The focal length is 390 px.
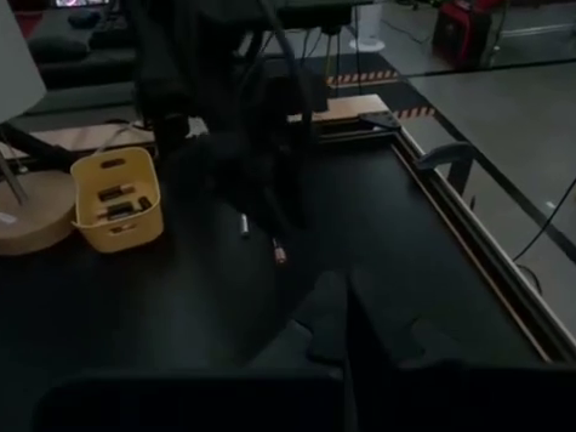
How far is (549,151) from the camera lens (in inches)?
86.83

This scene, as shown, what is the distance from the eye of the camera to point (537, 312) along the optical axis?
40.8 cm

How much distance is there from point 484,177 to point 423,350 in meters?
2.208

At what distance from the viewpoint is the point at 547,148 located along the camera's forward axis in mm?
2217

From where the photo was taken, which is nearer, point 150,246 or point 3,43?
point 3,43

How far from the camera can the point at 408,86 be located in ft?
9.405

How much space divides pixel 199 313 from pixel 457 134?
2266 mm

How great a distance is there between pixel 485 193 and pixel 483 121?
0.772 metres

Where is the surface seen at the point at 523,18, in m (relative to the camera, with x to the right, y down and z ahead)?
(1.979, -1.658, 3.242)

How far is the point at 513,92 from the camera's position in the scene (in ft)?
9.104

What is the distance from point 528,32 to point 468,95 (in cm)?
105.3

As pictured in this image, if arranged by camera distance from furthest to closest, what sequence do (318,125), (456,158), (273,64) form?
(318,125) > (456,158) > (273,64)

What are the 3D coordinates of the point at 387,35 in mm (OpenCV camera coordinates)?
(960, -1736, 3772)

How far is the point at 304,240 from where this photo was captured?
513 millimetres

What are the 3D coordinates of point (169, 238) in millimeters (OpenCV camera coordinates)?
(-156, 30, 522)

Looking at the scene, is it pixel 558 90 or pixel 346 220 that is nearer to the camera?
pixel 346 220

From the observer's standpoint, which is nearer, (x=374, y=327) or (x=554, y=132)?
(x=374, y=327)

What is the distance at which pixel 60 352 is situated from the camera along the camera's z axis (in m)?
0.402

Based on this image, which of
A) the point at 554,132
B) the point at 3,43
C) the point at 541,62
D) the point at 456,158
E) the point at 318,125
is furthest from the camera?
the point at 541,62

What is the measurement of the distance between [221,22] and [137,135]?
0.475m

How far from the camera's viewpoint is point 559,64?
3.156m

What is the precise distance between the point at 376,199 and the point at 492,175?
1748mm

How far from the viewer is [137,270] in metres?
0.481
